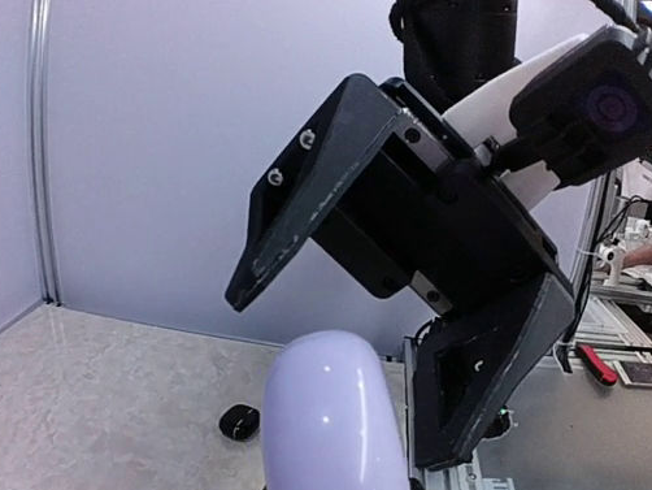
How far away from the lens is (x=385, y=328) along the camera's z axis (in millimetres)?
803

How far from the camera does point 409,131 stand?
151mm

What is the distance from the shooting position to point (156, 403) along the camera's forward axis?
570mm

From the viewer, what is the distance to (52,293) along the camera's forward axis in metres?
0.863

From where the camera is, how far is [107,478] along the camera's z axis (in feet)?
1.405

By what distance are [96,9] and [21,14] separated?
154 mm

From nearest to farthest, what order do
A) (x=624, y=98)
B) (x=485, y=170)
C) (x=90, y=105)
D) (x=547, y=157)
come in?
1. (x=624, y=98)
2. (x=547, y=157)
3. (x=485, y=170)
4. (x=90, y=105)

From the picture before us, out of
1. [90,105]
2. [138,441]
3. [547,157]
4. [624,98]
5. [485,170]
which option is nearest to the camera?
[624,98]

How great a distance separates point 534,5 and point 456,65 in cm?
54.2

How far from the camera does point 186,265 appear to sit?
0.814 meters

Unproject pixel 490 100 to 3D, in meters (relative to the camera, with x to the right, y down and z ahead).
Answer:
(0.059, -0.053, 0.153)

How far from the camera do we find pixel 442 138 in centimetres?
16.1

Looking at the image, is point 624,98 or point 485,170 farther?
point 485,170

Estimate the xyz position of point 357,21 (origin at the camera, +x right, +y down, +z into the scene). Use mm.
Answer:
(47, -345, 651)

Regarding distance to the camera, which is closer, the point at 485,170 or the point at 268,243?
the point at 268,243

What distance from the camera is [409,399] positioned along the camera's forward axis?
0.633 m

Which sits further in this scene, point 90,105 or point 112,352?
point 90,105

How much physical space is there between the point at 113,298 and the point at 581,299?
889 mm

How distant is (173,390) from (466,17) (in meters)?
0.584

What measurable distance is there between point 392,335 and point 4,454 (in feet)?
2.126

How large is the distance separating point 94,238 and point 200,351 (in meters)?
0.335

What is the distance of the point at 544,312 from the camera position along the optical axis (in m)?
0.136

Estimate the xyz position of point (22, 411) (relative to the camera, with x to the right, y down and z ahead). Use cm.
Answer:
(-41.6, 22.0, 50.3)
